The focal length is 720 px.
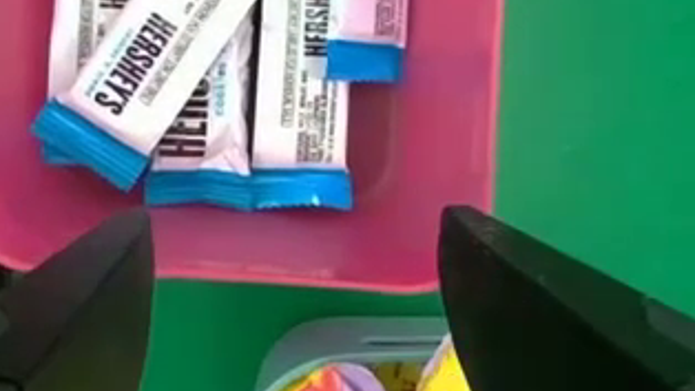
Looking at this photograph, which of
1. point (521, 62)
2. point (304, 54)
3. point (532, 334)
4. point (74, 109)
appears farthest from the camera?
point (521, 62)

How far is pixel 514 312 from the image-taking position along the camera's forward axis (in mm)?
93

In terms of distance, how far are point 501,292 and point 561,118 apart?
0.544 ft

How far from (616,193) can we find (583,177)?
0.012 metres

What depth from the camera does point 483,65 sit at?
176 millimetres

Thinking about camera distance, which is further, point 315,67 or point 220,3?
point 315,67

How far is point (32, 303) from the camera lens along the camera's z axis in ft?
0.225

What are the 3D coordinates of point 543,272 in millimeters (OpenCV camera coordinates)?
(22, 8, 87)

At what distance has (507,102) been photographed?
9.64 inches

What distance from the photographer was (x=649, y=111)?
25.2 centimetres

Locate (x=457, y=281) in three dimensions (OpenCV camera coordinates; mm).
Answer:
(15, 12, 111)

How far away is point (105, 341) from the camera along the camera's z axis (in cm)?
7.5

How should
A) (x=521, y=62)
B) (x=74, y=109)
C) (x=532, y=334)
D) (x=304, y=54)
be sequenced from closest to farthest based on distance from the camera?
(x=532, y=334) → (x=74, y=109) → (x=304, y=54) → (x=521, y=62)

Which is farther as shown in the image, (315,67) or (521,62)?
(521,62)

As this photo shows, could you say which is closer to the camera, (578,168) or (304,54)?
(304,54)

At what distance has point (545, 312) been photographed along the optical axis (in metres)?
0.086

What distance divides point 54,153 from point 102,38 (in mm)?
37

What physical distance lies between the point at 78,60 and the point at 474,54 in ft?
0.360

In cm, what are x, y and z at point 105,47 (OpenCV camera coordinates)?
(-6.8, -4.1, 19.2)

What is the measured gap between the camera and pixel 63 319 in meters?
0.066

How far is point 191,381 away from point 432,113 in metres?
0.120

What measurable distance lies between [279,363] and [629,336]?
0.450ft

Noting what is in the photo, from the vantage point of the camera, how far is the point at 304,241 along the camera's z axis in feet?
0.677
